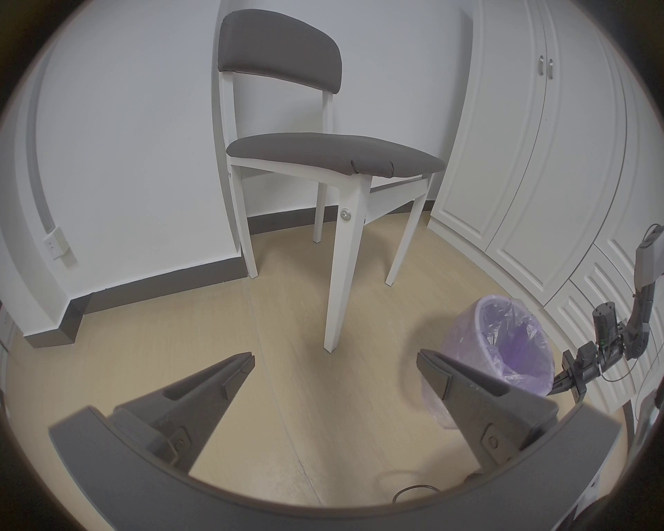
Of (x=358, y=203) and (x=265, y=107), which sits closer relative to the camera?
(x=358, y=203)

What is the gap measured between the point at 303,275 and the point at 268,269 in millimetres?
135

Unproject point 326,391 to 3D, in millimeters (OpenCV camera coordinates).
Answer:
(-11, 286, 361)

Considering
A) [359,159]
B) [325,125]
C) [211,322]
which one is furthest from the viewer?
[325,125]

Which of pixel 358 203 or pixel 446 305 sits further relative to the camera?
pixel 446 305

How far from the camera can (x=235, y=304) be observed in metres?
0.512

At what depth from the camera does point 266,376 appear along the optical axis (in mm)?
370

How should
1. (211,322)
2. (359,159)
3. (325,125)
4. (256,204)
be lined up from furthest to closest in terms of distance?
(256,204), (325,125), (211,322), (359,159)

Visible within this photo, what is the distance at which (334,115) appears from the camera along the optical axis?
619 millimetres

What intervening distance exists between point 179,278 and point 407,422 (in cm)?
76.7

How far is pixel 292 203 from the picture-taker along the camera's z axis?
2.640 feet

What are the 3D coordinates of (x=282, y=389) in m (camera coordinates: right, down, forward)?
(-0.110, 0.280, 0.353)

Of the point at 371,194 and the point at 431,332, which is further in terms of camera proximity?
the point at 431,332

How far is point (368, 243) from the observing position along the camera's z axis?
0.842 metres

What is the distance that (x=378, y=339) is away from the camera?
472mm

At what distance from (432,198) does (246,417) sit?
1.576 meters

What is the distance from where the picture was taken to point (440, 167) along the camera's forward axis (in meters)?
0.328

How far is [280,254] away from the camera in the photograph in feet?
2.350

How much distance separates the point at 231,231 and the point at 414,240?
86.9 centimetres

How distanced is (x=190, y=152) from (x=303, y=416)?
0.654m

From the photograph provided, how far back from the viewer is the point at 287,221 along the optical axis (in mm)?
847

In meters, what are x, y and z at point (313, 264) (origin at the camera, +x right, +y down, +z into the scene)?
(-0.066, -0.009, 0.688)

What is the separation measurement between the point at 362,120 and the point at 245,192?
623 mm
